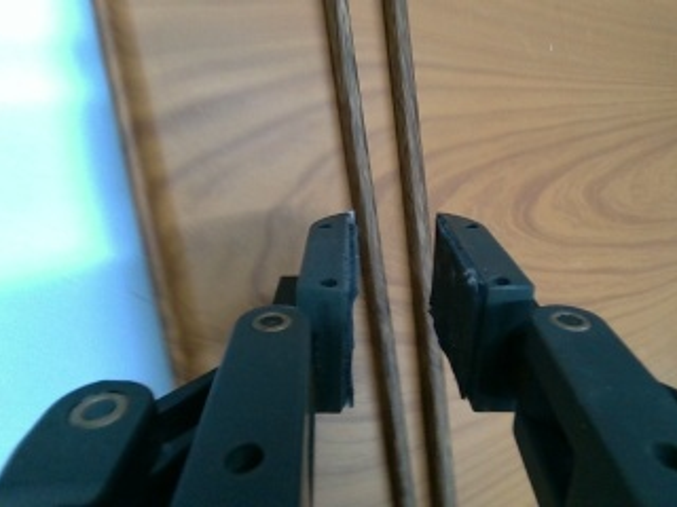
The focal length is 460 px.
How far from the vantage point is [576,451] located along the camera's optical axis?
2.20 inches

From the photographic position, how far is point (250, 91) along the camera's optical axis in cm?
12.7

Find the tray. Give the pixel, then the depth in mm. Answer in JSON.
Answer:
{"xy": [593, 159], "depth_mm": 194}

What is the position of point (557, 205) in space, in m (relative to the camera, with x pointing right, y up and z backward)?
(0.087, 0.019, -0.177)

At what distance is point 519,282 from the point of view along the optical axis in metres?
0.08

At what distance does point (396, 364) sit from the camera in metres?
0.13

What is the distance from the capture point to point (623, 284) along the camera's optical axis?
190 mm

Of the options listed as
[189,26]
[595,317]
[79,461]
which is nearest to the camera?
[79,461]

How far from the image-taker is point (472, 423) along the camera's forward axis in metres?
0.14

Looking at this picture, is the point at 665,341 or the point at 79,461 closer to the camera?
the point at 79,461

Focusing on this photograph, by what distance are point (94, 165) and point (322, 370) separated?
0.236 ft

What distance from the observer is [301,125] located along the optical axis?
0.434ft

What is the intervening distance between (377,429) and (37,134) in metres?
0.11

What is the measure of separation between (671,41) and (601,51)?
3.16 inches

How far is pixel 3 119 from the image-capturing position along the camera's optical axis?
0.10m

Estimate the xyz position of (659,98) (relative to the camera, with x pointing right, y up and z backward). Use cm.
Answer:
(17.1, 8.3, -23.3)

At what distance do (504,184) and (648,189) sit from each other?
10.0 centimetres

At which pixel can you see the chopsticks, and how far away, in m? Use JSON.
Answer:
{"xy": [409, 136], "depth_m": 0.147}

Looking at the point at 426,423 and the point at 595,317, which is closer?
the point at 595,317
